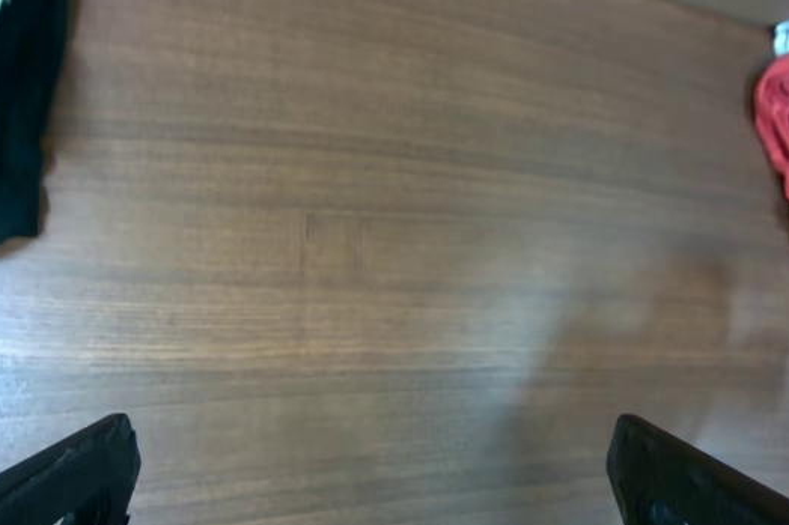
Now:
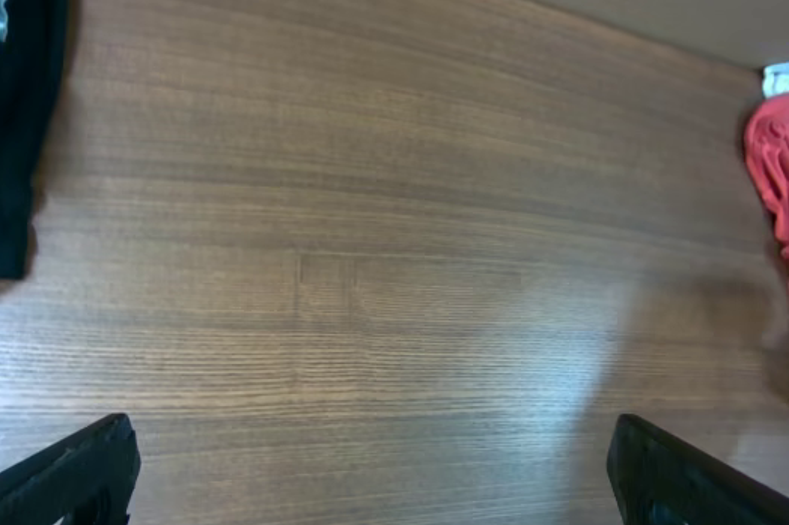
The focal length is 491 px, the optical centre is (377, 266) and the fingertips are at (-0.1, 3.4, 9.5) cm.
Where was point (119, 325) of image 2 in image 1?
[131, 281]
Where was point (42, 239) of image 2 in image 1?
[54, 199]
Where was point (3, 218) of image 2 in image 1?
[15, 178]
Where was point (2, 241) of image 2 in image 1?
[14, 200]
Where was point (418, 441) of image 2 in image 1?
[423, 393]
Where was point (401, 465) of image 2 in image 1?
[406, 416]
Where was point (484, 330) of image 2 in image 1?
[487, 287]
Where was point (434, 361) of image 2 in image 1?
[438, 317]
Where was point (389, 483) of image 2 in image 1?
[394, 433]
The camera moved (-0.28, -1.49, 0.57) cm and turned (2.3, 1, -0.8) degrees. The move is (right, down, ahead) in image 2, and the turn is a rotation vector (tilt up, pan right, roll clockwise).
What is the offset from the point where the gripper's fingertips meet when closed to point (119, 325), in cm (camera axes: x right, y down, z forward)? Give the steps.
Match in image 1: (131, 281)
Lens distortion: small
With the camera's turn undone = (131, 281) rotated by (-2.3, -1, 0.8) degrees = (119, 297)
Shift in y = 297 − 325 = -28 px
Pixels from centre = 297 − 266 = 31 px
Depth = (focal length × move down − pixels from centre × move ahead) ÷ shift = (491 × (-1.49) − 31 × 0.57) ÷ (-28) = (-731.59 − 17.67) ÷ (-28) = -749.26 ÷ (-28) = 26.8 cm
Right of the camera = (x − centre x) × depth ÷ focal length = (119 − 377) × 26.8 ÷ 491 = -14.1 cm
Down from the camera = (y − centre y) × depth ÷ focal length = (325 − 266) × 26.8 ÷ 491 = 3.2 cm
From the fingertips = (right, down, depth) − fingertips = (-14.1, 3.2, 26.8) − (-0.1, 3.4, 9.5) = (-14.0, -0.2, 17.3) cm
Between the fingers? no
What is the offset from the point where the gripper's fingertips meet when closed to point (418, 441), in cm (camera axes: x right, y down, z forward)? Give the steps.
Match in image 1: (423, 393)
Lens distortion: small
With the camera's turn undone = (423, 393) rotated by (-2.3, -1, 0.8) degrees = (413, 415)
Shift in y = 415 − 441 = -26 px
Pixels from centre = 415 − 266 = 149 px
Depth = (focal length × move down − pixels from centre × move ahead) ÷ shift = (491 × (-1.49) − 149 × 0.57) ÷ (-26) = (-731.59 − 84.93) ÷ (-26) = -816.52 ÷ (-26) = 31.4 cm
Right of the camera = (x − centre x) × depth ÷ focal length = (418 − 377) × 31.4 ÷ 491 = 2.6 cm
Down from the camera = (y − centre y) × depth ÷ focal length = (441 − 266) × 31.4 ÷ 491 = 11.2 cm
From the fingertips = (right, down, depth) − fingertips = (2.6, 11.2, 31.4) − (-0.1, 3.4, 9.5) = (2.7, 7.8, 21.9) cm
Between the fingers? no
